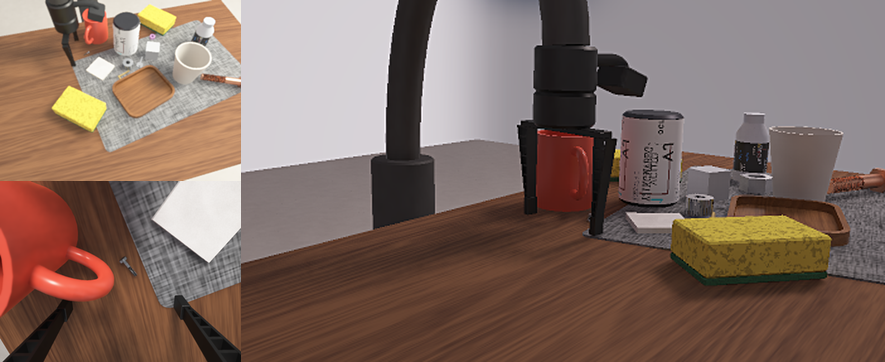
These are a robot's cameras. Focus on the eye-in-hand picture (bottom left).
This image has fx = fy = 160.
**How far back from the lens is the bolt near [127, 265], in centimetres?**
Depth: 13.9 centimetres.

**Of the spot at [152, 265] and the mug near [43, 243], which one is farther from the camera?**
The spot at [152, 265] is the farther one.

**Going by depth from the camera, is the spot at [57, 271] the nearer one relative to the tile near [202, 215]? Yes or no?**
No

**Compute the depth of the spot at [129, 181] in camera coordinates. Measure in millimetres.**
About 120 millimetres.

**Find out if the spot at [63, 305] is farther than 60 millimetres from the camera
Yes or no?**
Yes

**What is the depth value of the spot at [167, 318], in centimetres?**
Its depth is about 16.2 centimetres.

